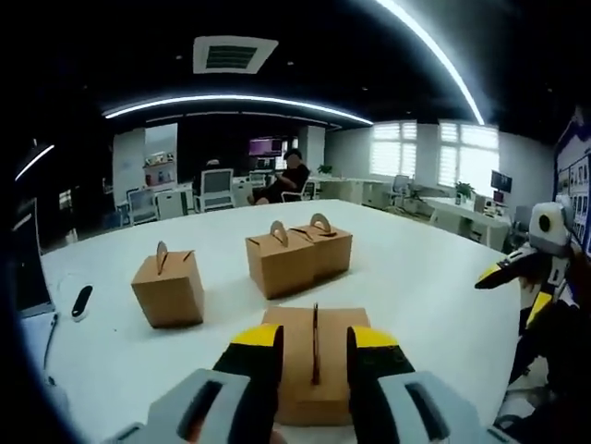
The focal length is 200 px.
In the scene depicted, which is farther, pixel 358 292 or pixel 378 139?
pixel 378 139

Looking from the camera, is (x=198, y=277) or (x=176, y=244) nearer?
(x=198, y=277)

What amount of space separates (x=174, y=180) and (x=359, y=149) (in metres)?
5.127

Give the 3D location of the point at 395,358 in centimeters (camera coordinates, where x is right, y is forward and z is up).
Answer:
(3.9, 7.0, -5.5)

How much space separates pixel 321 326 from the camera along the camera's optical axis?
153mm

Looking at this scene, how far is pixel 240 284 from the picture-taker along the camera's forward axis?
350 mm

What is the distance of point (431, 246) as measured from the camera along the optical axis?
1.815 feet

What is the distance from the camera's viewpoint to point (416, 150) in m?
4.088

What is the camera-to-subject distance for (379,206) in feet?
15.803

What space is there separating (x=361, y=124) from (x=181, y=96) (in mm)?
4981

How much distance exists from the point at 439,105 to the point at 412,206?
2.576 metres

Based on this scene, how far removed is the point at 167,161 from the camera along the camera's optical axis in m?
2.802

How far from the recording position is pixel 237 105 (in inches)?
150.16

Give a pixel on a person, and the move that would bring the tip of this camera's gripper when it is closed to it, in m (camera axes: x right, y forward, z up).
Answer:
[291,176], offset (-0.255, 2.425, 0.880)

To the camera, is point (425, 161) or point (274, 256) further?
point (425, 161)

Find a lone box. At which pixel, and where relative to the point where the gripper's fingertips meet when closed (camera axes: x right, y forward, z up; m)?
(168, 289), offset (-0.187, 0.080, -0.018)

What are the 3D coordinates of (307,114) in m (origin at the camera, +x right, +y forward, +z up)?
(-0.096, 4.794, 3.522)

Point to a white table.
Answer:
(425,277)

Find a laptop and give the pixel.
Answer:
(28, 268)

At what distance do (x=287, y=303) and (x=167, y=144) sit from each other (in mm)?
4157

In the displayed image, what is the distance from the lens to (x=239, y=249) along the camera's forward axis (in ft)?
1.656
